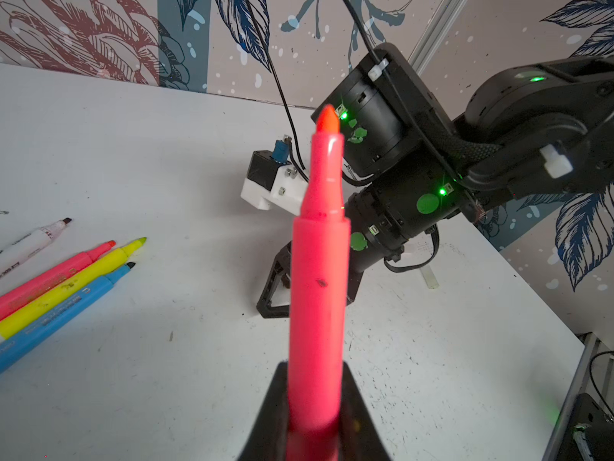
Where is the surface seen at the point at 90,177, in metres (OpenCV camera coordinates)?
(-0.251, -0.058, 0.303)

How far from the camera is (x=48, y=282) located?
219 millimetres

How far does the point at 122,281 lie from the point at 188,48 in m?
0.432

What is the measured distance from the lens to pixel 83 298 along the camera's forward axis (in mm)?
221

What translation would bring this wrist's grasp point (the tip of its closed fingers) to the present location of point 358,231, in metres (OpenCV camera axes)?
(0.041, -0.048, 0.116)

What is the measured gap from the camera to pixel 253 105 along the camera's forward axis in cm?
55.9

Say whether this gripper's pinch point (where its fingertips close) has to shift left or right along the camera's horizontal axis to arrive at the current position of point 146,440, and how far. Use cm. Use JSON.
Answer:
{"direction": "left", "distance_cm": 11.8}

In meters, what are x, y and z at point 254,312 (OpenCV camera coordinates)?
(-0.056, 0.082, 0.284)

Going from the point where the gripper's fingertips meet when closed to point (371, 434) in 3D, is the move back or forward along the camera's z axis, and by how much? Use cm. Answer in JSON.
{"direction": "back", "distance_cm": 3.9}

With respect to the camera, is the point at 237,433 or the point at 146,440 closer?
the point at 146,440

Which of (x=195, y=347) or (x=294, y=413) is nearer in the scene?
(x=294, y=413)

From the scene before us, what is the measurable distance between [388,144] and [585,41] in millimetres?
630

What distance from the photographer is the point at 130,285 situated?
25.2cm

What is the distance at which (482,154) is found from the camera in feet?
0.481

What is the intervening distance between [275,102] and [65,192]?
0.485m

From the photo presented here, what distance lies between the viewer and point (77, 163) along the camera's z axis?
30.8 cm

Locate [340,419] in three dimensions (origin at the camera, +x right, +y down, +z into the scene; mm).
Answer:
(9, 44, 66)

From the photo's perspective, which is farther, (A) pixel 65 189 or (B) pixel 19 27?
(B) pixel 19 27

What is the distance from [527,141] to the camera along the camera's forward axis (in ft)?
0.433

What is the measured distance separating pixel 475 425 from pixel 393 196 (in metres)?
0.295

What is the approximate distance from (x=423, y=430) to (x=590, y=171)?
10.67 inches

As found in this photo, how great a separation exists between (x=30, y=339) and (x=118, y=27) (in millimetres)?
452

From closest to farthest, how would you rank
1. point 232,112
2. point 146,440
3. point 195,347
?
point 146,440, point 195,347, point 232,112

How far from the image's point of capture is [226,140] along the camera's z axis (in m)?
0.444

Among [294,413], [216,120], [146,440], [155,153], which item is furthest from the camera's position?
[216,120]

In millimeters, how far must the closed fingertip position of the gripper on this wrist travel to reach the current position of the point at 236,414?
173

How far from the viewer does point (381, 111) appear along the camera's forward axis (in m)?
0.168
